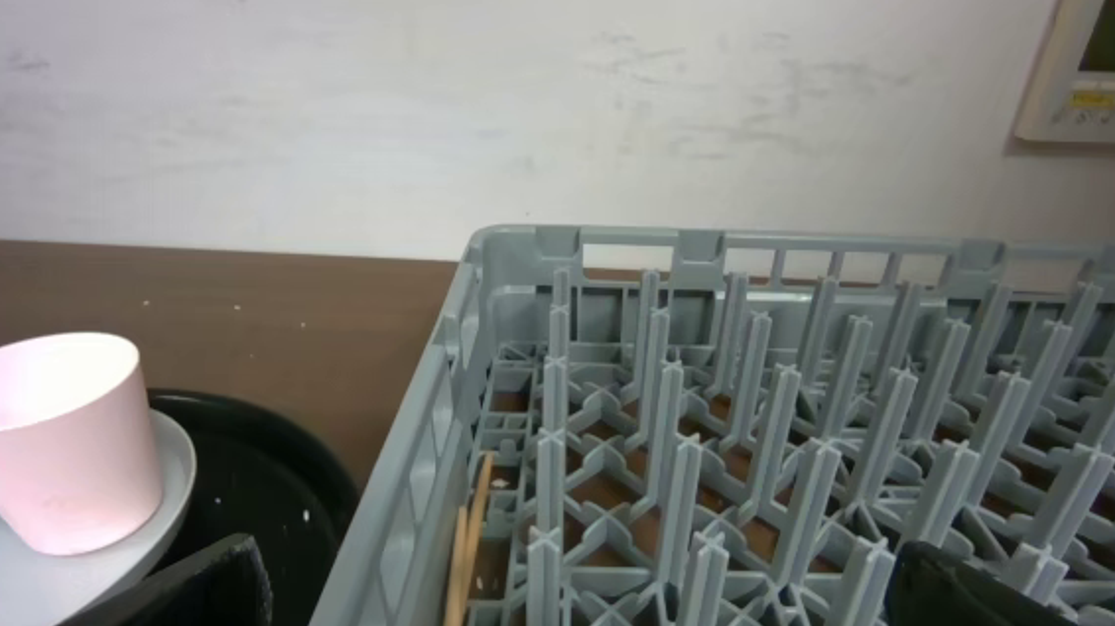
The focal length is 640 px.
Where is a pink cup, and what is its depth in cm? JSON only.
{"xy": [42, 487], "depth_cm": 26.4}
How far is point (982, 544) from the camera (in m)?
0.307
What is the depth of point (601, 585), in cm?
28.8
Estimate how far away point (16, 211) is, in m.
0.640
